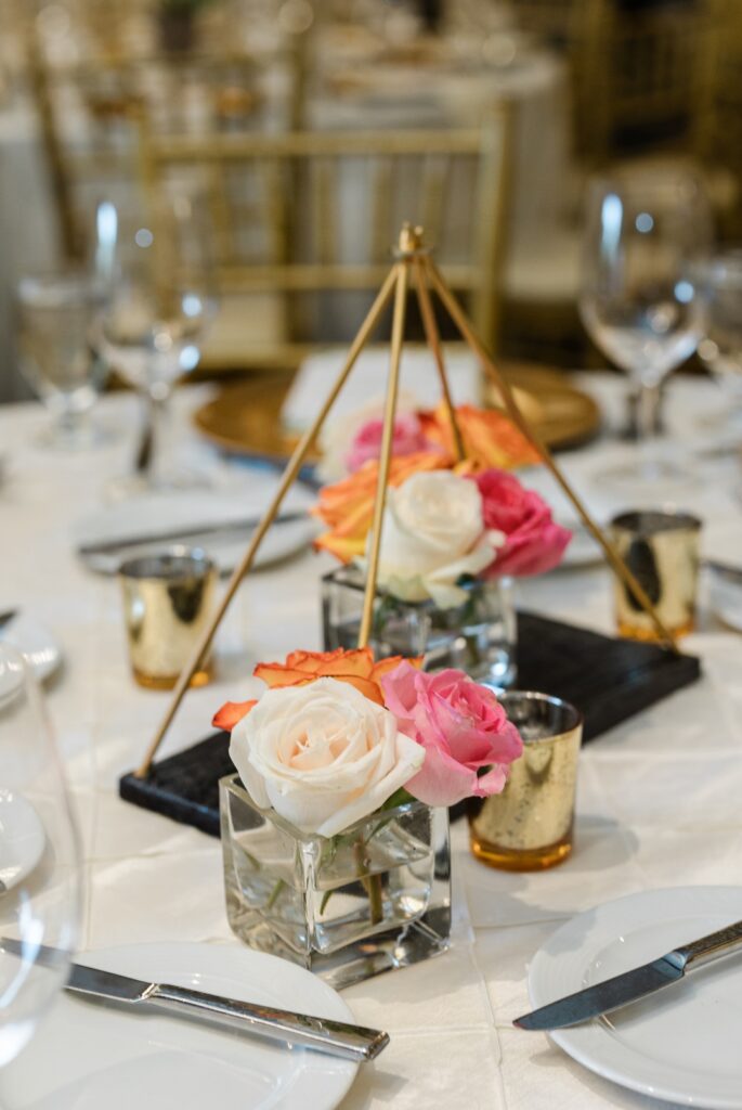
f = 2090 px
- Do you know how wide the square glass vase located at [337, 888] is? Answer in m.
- 0.07 m
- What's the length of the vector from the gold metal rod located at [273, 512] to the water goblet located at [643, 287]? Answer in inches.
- 24 in
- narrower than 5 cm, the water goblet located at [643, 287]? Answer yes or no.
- no
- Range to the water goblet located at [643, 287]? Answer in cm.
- 158 cm
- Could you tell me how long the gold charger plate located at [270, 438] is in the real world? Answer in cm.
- 32 cm
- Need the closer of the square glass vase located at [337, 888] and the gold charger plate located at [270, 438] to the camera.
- the square glass vase
